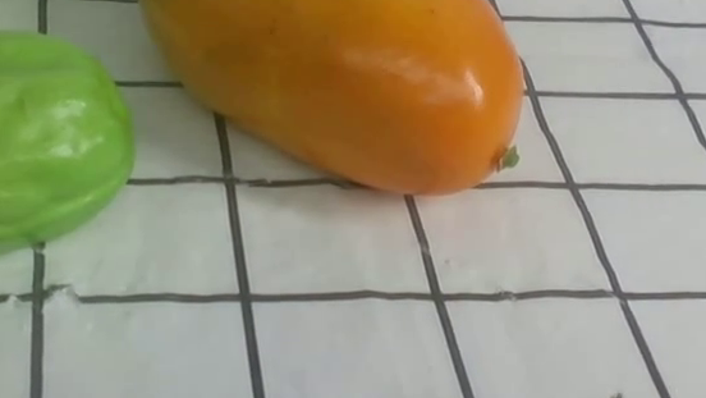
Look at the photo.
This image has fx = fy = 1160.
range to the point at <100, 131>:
25.7 cm
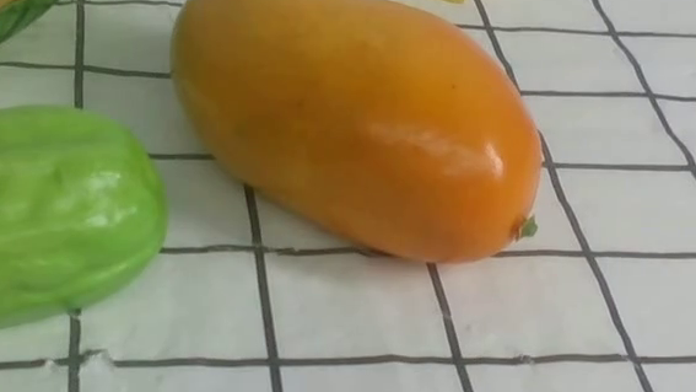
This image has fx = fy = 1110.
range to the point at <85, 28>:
36.6 cm
